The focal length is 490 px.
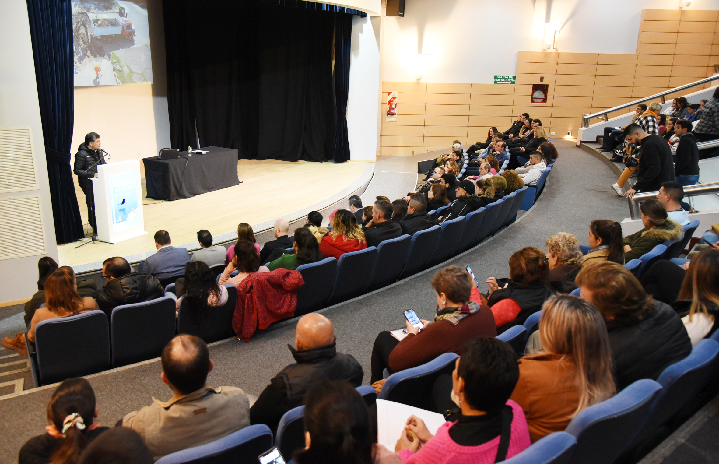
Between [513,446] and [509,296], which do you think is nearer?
[513,446]

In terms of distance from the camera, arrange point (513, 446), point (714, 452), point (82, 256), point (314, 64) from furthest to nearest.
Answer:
1. point (314, 64)
2. point (82, 256)
3. point (714, 452)
4. point (513, 446)

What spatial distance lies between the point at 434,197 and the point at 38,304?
14.4 ft

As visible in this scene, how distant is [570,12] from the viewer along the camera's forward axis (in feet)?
42.1

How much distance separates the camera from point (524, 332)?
2.54m

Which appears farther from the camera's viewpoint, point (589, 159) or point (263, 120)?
point (263, 120)

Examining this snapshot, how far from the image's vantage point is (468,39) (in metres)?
13.2

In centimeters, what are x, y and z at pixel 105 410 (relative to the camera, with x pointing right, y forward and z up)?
(-146, 281, -103)

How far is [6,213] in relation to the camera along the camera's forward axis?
16.4 feet

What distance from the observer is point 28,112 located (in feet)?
16.2

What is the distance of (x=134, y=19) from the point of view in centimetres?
973

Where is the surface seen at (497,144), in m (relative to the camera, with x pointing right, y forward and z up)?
(2.67, 9.41, 1.68)

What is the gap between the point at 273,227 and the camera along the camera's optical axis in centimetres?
744

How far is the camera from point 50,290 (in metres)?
3.13

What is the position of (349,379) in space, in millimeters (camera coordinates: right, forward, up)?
(-46, 2215, -671)

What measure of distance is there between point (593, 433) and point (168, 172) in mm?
8129

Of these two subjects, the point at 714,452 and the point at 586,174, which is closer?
the point at 714,452

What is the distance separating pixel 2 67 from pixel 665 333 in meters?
5.81

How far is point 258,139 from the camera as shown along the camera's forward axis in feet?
42.8

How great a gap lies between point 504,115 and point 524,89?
0.86 meters

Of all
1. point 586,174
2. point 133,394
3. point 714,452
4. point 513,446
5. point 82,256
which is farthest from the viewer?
point 586,174

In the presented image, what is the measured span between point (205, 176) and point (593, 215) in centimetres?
673

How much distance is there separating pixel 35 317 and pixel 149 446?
190 centimetres
